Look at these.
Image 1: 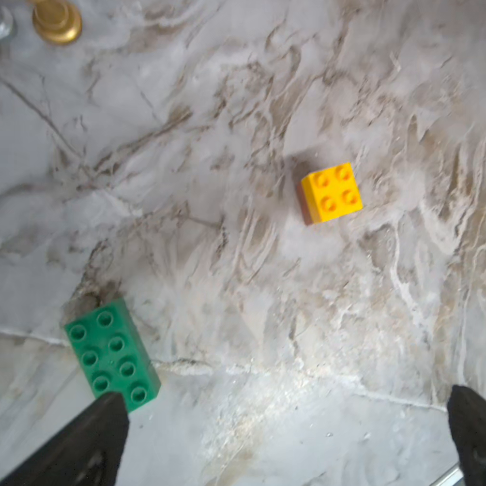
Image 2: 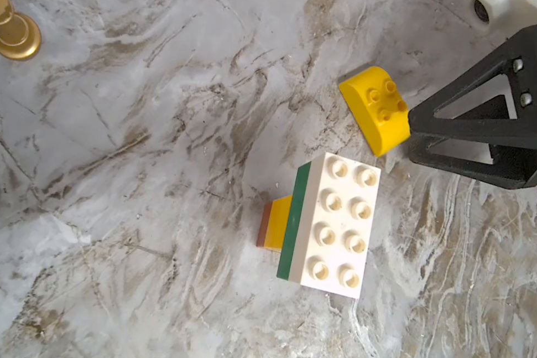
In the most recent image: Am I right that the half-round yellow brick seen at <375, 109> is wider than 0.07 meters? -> no
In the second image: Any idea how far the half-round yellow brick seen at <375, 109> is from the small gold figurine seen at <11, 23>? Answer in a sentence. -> The distance is about 0.252 meters.
